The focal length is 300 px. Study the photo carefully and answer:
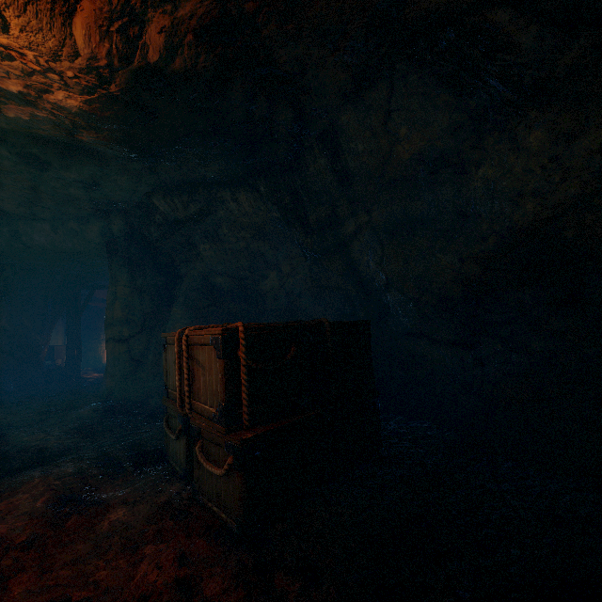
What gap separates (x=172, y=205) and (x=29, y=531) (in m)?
6.30

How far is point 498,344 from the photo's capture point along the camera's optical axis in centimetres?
417

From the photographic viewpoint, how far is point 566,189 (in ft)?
10.2

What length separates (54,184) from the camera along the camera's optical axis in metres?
6.72

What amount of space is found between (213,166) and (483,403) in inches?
249

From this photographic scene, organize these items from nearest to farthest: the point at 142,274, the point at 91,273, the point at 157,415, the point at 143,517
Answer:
1. the point at 143,517
2. the point at 157,415
3. the point at 142,274
4. the point at 91,273

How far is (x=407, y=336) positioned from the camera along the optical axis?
6.05m

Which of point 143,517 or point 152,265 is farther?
point 152,265

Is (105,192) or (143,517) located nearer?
(143,517)

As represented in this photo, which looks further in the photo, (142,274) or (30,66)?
(142,274)

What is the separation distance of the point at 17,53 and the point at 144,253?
6191 millimetres

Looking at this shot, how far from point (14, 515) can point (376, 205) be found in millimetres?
6551

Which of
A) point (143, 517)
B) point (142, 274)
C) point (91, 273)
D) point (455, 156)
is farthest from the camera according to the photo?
point (91, 273)

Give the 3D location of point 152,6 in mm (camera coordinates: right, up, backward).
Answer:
(-1478, 2943, -3004)

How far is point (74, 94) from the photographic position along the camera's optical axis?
341 cm

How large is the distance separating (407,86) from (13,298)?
14.3m

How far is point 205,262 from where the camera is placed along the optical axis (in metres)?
8.59

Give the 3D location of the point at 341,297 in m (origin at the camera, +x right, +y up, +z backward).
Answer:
(1.01, 0.08, -7.40)

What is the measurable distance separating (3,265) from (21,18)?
11.0m

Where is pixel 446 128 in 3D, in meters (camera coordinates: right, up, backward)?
(1.98, 2.36, -4.11)

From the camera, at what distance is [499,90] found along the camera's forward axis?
10.9 feet

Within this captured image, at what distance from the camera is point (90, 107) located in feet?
11.9

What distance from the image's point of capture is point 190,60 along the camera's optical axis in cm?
358
